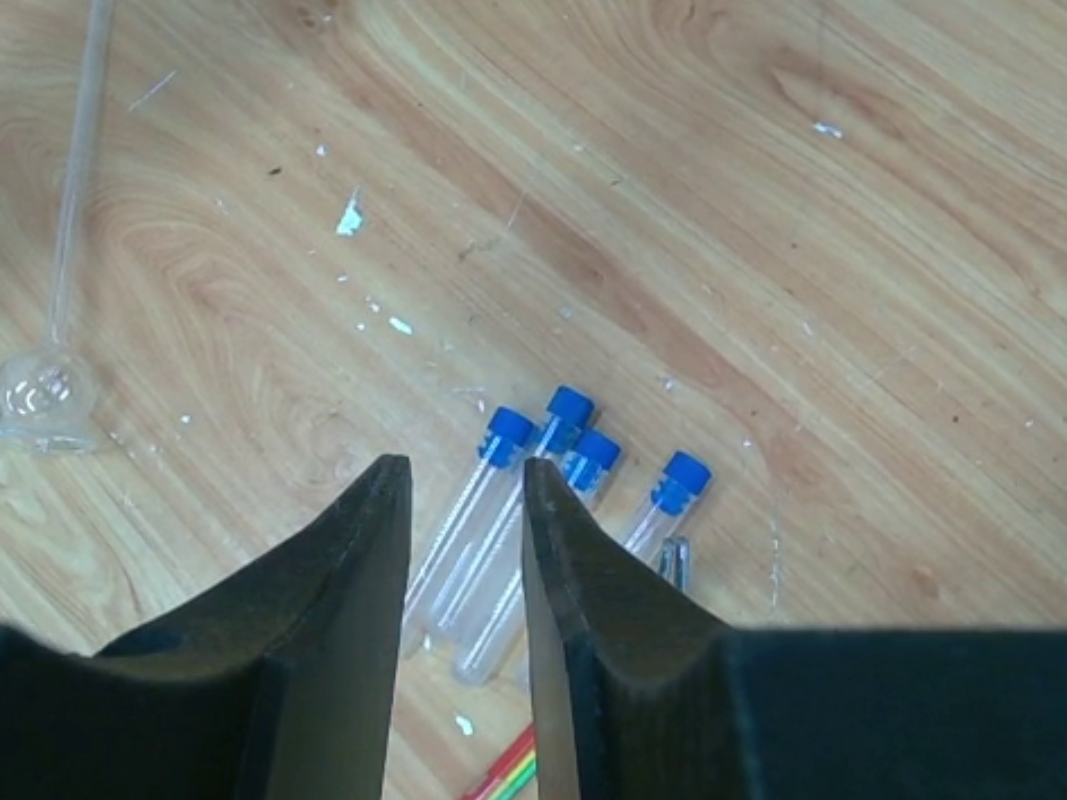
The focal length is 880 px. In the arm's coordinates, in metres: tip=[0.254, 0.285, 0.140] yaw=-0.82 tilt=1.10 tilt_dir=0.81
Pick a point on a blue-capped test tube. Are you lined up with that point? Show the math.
Blue-capped test tube: at (496, 477)
Where the gripper would land, going straight down: (529, 523)
Offset right in the image ≈ -0.010 m
Offset up in the image ≈ 0.014 m
Image right, in the arm's axes = (cos(yaw), sin(yaw)) = (cos(-0.82), sin(-0.82)) = (0.682, -0.731)
Image up, in the arm's axes = (-sin(yaw), cos(yaw)) = (0.731, 0.682)
Move = offset right × image right + offset up × image up = -0.010 × (0.682, -0.731) + 0.014 × (0.731, 0.682) = (0.003, 0.017) m
Target = tip + move = (0.254, 0.285) + (0.003, 0.017) = (0.257, 0.302) m
Distance to move = √(0.003² + 0.017²) = 0.017 m
Lined up (within 0.02 m)? 0.017 < 0.02, so yes
